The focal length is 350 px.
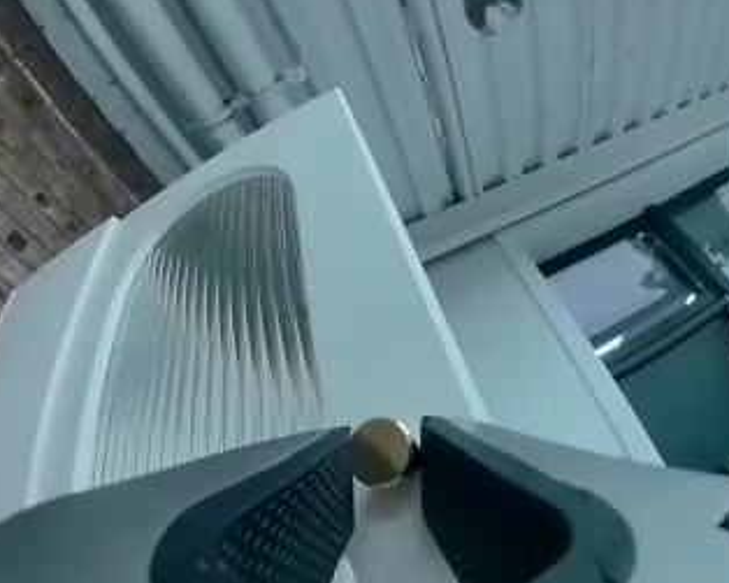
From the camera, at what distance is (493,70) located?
48.85 inches

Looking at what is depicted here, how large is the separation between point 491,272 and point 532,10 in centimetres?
119.1

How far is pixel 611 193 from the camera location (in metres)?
1.584

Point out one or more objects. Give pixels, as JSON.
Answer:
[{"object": "small brass knob", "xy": [384, 451]}]

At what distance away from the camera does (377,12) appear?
39.75 inches

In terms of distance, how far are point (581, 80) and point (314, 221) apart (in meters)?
1.824

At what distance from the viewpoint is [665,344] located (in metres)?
1.339

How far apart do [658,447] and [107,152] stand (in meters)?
2.229

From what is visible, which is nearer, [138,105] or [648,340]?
[138,105]

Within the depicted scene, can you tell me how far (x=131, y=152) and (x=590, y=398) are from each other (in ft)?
5.752

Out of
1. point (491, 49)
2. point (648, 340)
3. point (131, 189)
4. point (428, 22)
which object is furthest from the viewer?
point (648, 340)

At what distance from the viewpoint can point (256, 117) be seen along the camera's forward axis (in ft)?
3.036

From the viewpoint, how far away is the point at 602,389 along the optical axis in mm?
1163

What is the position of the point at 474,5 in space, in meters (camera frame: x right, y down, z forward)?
(0.277, -0.733, 0.699)

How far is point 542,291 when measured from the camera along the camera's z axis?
146.5cm

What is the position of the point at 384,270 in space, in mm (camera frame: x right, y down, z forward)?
(9, -10, 161)

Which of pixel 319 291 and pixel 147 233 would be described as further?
pixel 147 233

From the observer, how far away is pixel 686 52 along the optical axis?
1.218m
